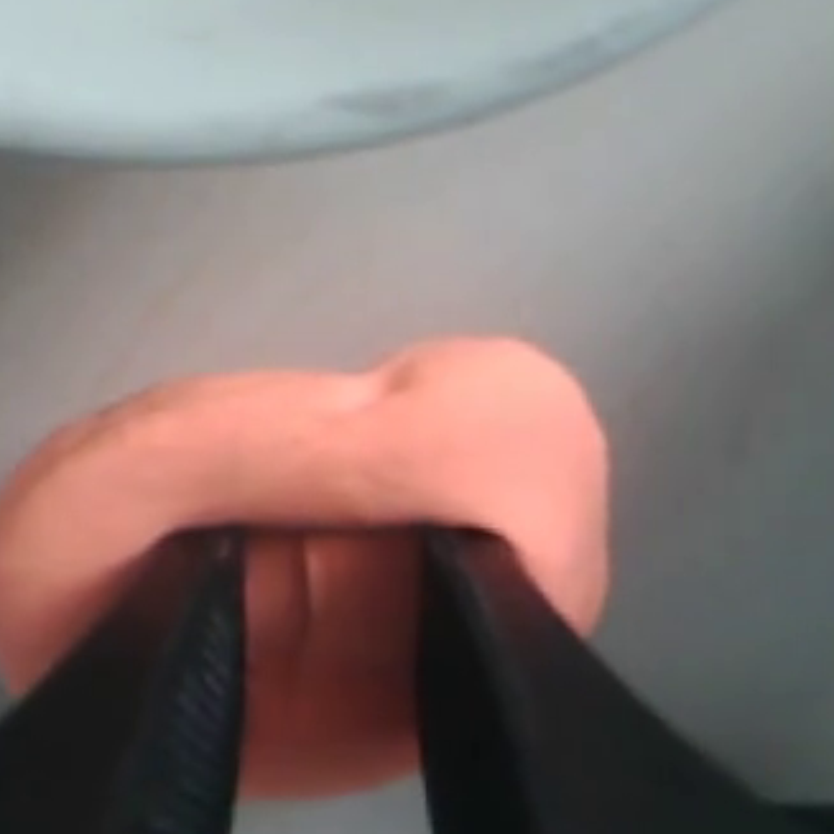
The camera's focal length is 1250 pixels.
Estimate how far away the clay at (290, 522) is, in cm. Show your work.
Real span: about 4.0 cm
Opposite edges: (268, 372), (332, 791)
Span in pixels = sqrt((332 - 268)^2 + (791 - 372)^2) = 424 px
Depth = focal length * real span / span in pixels = 1250 * 4.0 / 424 = 11.8 cm
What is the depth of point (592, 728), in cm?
8.1
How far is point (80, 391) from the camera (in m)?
0.139
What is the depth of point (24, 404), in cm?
13.9
